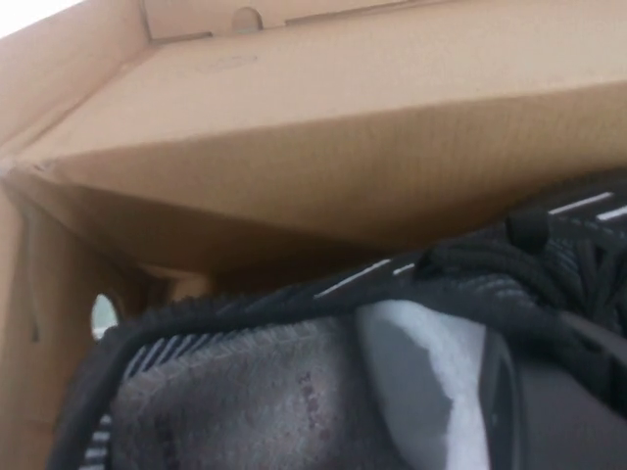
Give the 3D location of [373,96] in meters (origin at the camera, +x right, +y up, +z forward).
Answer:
(0.022, 0.054, 0.211)

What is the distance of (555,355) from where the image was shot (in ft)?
0.31

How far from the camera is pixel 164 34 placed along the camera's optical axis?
0.38 meters

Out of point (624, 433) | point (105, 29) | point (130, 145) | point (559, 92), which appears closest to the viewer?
point (624, 433)

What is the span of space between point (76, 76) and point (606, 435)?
0.28 meters

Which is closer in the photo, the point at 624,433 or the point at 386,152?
the point at 624,433

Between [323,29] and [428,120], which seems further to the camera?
[323,29]

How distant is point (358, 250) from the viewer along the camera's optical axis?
0.913 ft

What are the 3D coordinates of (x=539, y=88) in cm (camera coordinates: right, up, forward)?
(7.3, 5.1, 19.1)

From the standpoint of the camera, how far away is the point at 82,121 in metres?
0.25

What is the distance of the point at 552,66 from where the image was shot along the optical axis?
0.20 meters

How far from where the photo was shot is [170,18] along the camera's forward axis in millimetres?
376

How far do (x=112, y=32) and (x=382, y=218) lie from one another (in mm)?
196

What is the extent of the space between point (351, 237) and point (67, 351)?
0.419ft

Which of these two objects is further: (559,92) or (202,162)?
(202,162)

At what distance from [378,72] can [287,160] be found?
0.179ft

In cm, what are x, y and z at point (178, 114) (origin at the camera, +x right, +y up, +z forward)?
(-5.2, 5.3, 23.5)

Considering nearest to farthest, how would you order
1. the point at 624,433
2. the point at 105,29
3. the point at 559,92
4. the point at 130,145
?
1. the point at 624,433
2. the point at 559,92
3. the point at 130,145
4. the point at 105,29

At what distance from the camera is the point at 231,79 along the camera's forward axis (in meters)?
0.27

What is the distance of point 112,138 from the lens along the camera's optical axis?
22.4cm

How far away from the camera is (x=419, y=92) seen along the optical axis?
20.6cm

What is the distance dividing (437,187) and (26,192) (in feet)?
0.51

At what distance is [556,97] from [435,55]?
6.6cm
